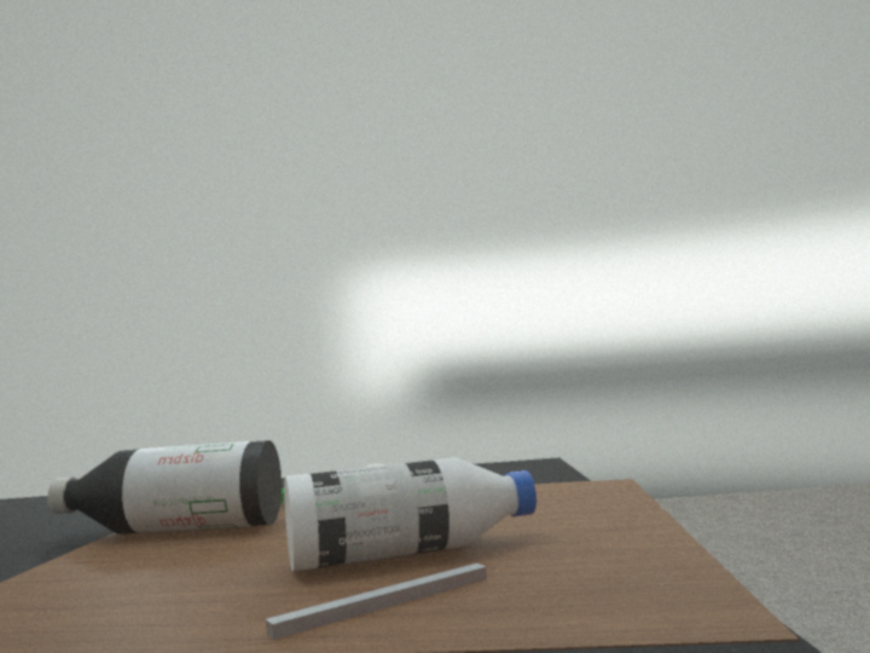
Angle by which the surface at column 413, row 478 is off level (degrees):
41
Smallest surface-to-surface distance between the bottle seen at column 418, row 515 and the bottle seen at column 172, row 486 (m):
0.096
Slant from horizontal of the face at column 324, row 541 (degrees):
74
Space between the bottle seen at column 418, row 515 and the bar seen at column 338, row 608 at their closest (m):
0.046
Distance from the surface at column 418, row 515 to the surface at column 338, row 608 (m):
0.104
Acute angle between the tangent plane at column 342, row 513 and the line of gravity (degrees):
14
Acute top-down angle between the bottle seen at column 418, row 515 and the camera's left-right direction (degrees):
15
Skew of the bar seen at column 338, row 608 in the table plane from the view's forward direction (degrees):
56
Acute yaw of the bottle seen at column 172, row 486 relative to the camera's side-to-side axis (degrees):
4
